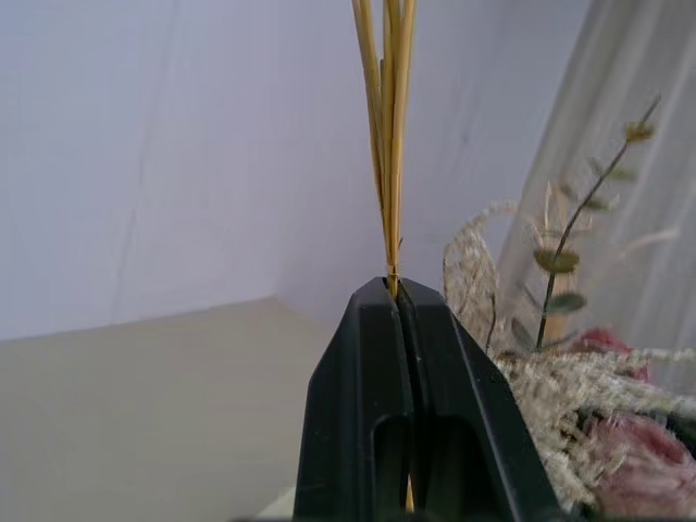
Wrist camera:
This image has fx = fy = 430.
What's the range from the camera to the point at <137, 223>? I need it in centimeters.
The point at <137, 223> appears at a camera distance of 61.5 cm.
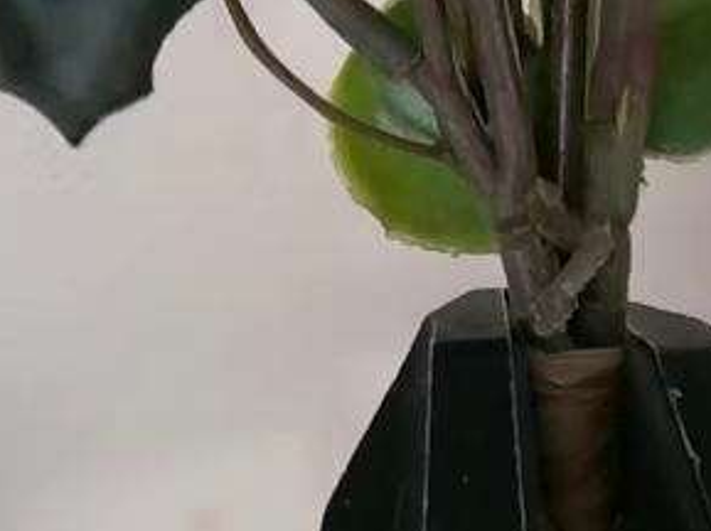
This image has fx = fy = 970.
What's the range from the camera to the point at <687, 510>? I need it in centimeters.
The point at <687, 510> appears at a camera distance of 6.5 cm.
